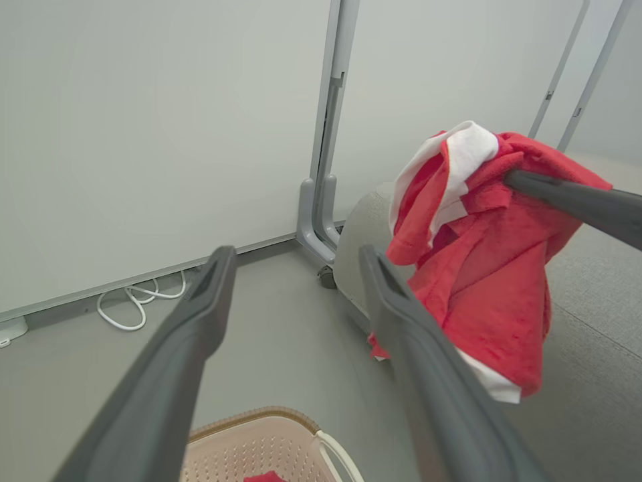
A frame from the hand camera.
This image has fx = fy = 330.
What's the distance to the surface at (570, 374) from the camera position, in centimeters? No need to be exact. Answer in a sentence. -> The depth is 36 centimetres.
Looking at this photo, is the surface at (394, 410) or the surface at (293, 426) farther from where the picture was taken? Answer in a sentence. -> That's the surface at (394, 410).
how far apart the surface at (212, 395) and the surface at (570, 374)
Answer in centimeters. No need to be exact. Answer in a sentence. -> That's roughly 54 centimetres.
